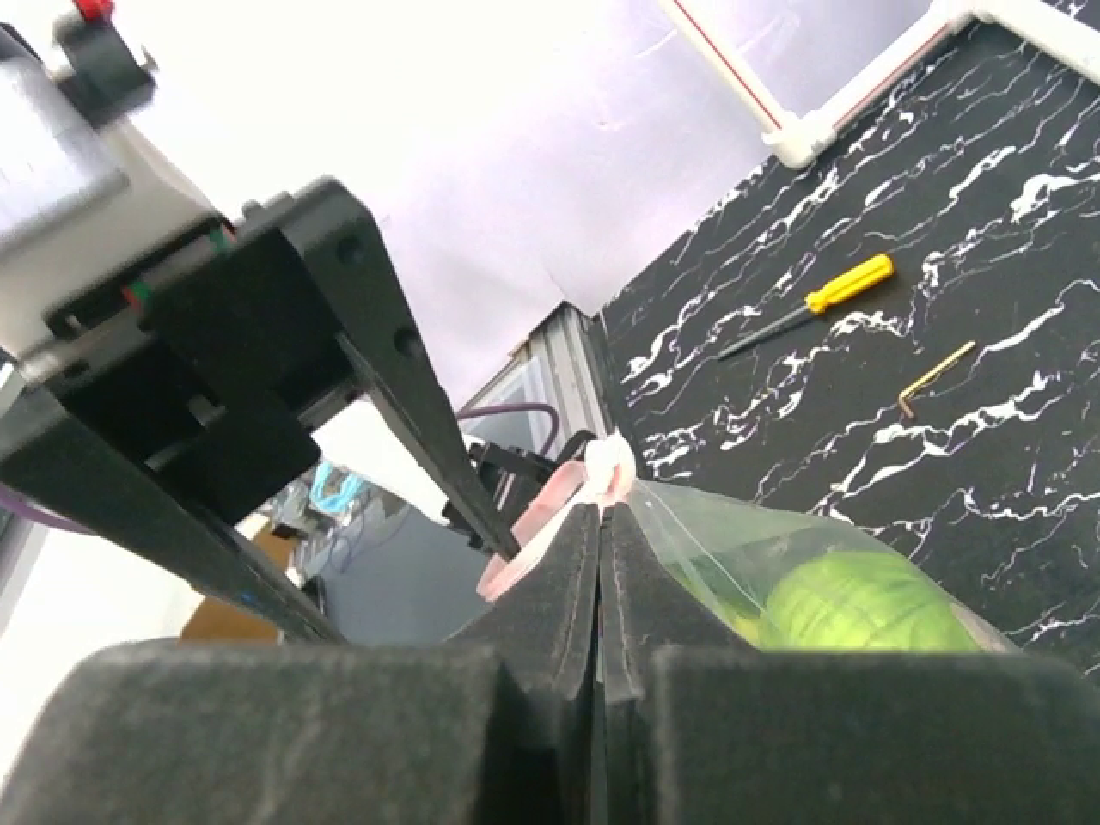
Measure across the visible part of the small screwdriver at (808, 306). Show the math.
True size ≈ 16.1 cm
Edge pixels: (719, 356), (890, 261)
Apparent size = √((890 - 719)² + (356 - 261)²) = 196 px
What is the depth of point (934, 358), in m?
0.50
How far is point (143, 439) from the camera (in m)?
0.20
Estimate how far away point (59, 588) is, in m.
2.13
